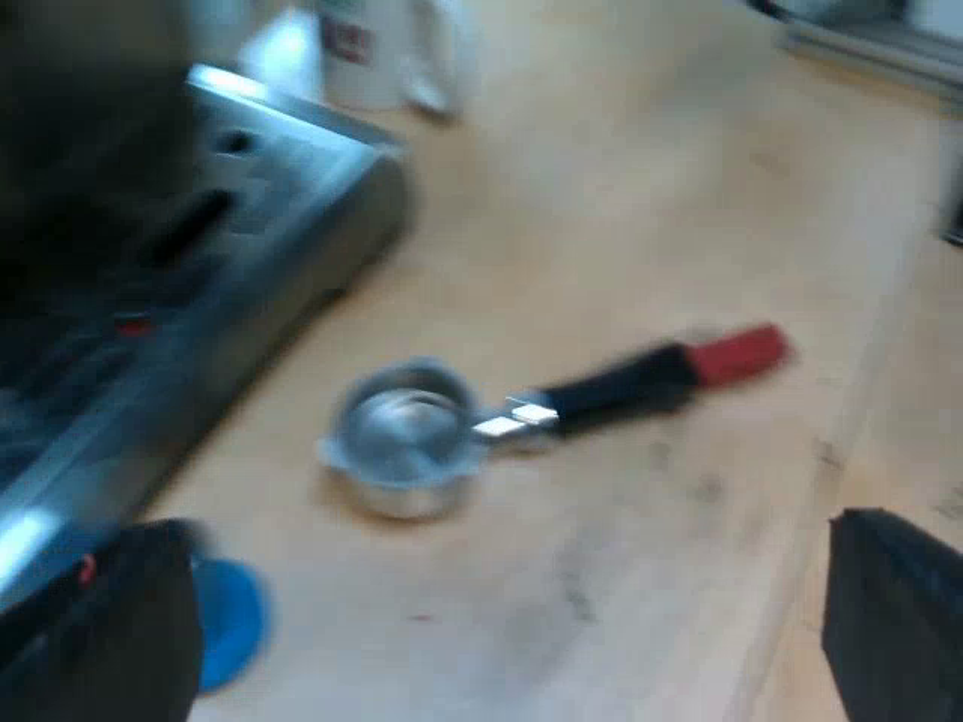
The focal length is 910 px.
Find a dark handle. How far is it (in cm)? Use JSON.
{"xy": [653, 382], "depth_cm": 40.1}
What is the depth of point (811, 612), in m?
0.364
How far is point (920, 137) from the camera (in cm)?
55.2
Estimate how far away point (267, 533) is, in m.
0.376
